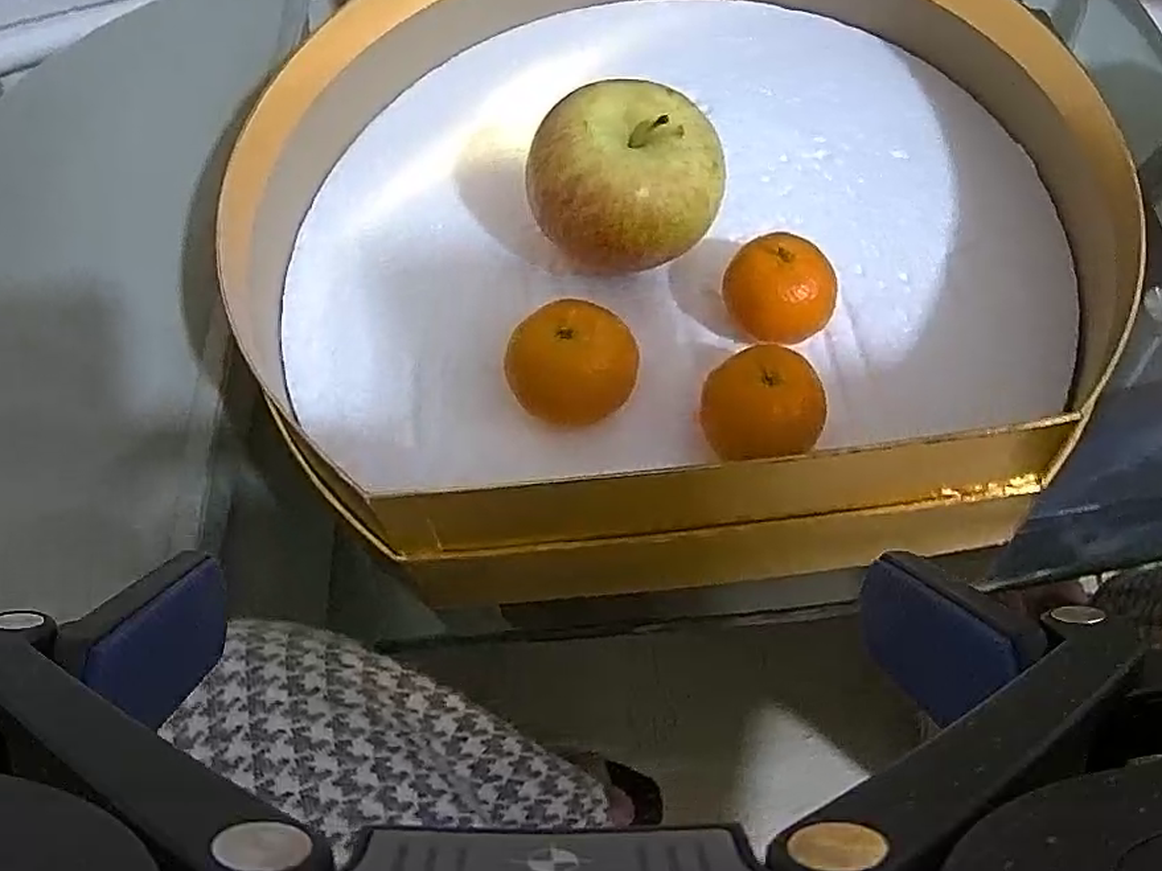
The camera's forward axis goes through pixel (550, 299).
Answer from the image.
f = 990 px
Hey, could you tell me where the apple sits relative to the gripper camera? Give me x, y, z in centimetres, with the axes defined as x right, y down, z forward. [2.3, -5.0, 36.0]
